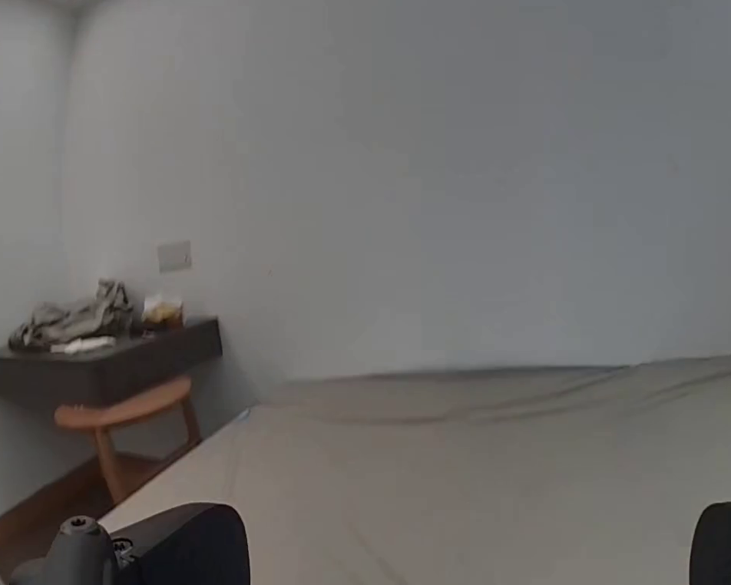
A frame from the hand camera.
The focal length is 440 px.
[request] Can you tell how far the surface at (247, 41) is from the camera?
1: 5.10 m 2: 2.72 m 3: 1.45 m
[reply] 3
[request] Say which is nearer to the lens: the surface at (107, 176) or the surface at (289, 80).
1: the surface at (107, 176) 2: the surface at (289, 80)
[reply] 2
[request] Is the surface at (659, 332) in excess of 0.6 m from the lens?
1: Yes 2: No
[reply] 1
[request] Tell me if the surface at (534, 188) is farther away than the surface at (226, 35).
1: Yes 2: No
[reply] 2
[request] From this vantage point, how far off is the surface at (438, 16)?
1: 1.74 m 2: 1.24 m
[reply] 2
